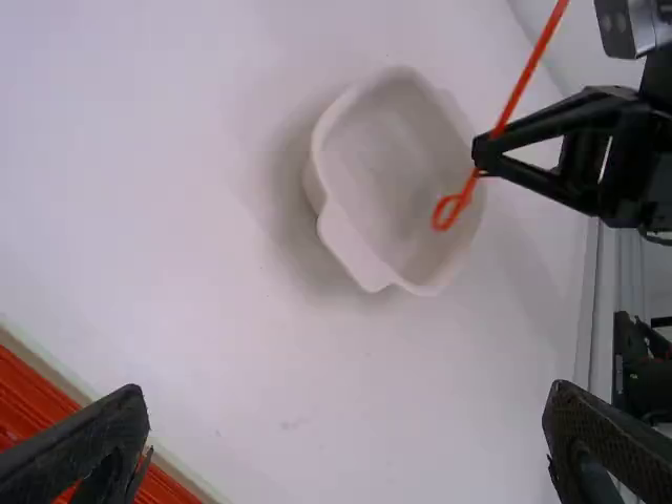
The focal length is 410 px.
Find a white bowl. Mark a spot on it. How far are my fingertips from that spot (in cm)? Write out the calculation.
Where the fingertips would meet: pixel (347, 404), depth ≈ 9.5 cm
White bowl: pixel (389, 149), depth ≈ 35.8 cm
Forward = object depth - fingertip depth = 35.8 - 9.5 = 26.3 cm
Right of the fingertips ≈ 3.8 cm
Down from the fingertips ≈ -12.7 cm
Straight-line distance = √(forward² + right² + down²) = √(26.3² + 3.8² + (-12.7)²) = 29.5 cm
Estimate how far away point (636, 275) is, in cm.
63.2
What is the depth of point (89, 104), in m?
0.205
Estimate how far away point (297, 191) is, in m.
0.278
